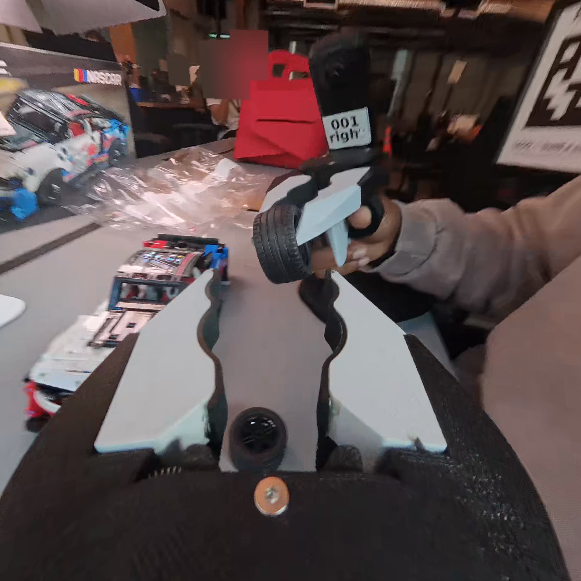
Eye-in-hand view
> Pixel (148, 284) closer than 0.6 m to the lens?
Yes
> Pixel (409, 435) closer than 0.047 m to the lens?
No
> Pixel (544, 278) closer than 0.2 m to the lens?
No
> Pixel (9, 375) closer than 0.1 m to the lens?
No
